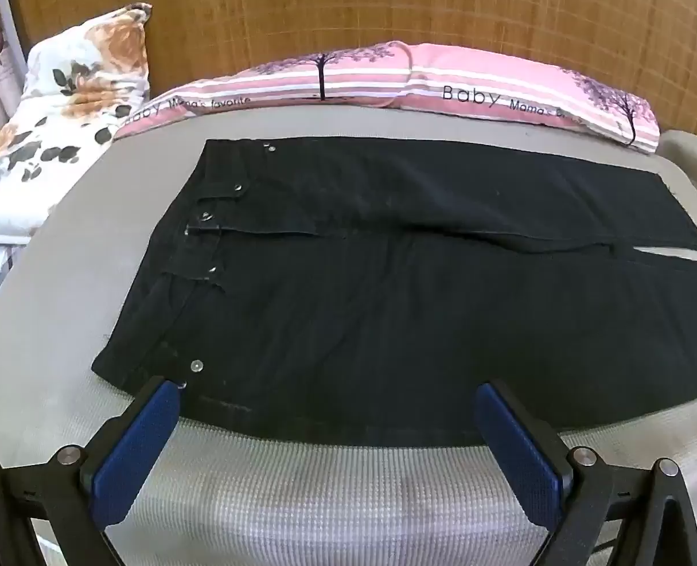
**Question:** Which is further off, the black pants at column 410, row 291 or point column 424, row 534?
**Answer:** The black pants at column 410, row 291.

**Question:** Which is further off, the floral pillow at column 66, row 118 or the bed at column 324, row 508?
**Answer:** The floral pillow.

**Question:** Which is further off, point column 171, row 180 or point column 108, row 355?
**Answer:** Point column 171, row 180.

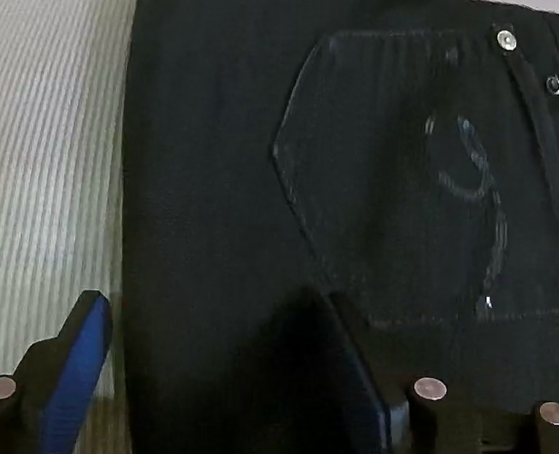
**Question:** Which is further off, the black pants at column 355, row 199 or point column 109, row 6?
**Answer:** Point column 109, row 6.

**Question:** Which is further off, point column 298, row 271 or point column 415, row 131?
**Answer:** Point column 415, row 131.

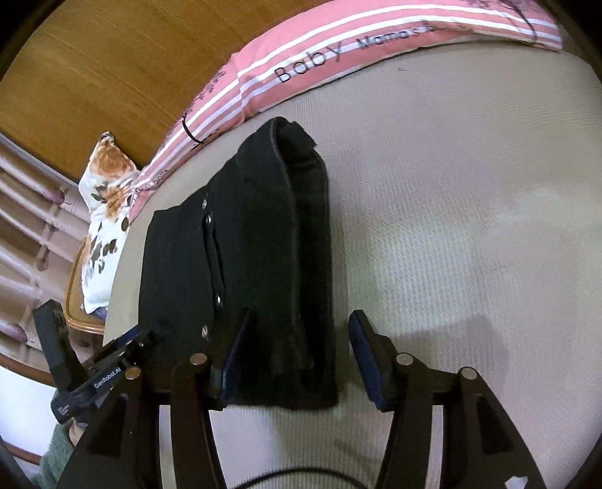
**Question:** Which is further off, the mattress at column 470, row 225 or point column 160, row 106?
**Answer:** Point column 160, row 106.

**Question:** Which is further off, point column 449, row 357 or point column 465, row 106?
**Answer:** Point column 465, row 106.

